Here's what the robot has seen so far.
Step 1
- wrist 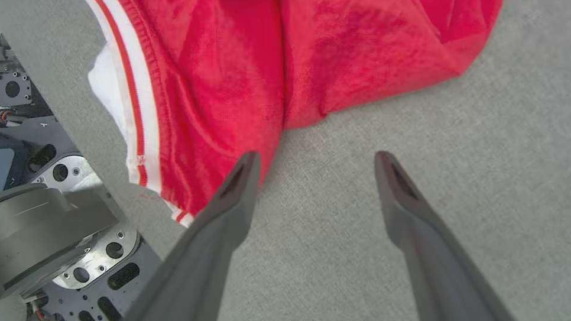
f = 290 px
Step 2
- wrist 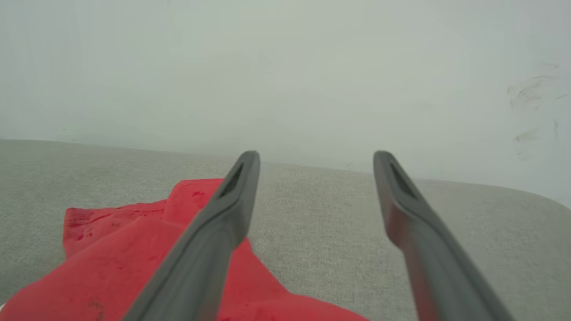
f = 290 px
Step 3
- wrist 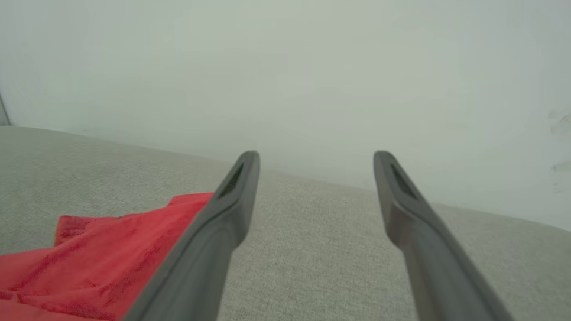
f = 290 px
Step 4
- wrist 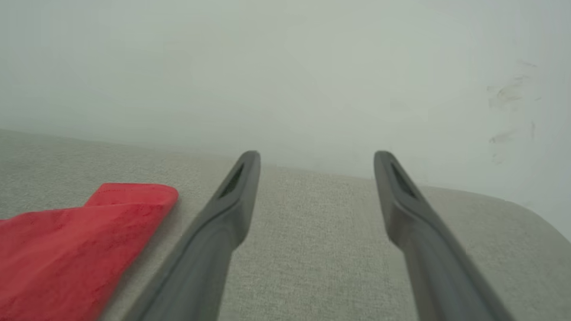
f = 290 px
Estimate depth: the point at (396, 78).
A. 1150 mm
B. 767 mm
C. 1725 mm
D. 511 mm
D
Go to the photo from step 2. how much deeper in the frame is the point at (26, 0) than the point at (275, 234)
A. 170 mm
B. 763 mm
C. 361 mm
C
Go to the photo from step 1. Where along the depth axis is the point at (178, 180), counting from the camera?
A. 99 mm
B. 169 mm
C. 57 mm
B
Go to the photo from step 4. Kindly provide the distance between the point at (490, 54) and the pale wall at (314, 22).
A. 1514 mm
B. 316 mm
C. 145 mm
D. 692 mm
B
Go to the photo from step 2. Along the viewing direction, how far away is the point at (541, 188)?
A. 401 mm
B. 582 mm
B
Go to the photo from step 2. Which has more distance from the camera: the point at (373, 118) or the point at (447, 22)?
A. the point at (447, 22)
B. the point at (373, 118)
B
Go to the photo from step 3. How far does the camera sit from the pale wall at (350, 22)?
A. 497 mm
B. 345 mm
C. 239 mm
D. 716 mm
A
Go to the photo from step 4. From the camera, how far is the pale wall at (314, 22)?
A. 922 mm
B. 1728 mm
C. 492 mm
C
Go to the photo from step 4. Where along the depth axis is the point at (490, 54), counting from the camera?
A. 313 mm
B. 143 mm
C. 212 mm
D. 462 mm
D
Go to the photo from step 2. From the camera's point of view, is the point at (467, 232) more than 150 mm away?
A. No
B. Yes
B
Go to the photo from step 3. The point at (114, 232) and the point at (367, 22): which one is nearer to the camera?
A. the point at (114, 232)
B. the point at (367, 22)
A
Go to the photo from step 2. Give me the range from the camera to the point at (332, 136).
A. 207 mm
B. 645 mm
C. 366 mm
B
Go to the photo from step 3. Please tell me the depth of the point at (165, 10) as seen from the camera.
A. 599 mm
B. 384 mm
A
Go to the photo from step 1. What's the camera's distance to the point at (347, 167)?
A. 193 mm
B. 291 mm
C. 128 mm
A
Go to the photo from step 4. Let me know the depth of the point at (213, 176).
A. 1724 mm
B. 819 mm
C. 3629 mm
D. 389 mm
D
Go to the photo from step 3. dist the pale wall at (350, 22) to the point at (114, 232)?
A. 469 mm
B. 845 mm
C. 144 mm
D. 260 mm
A
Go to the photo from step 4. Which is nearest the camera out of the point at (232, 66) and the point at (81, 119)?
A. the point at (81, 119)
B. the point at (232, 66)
B
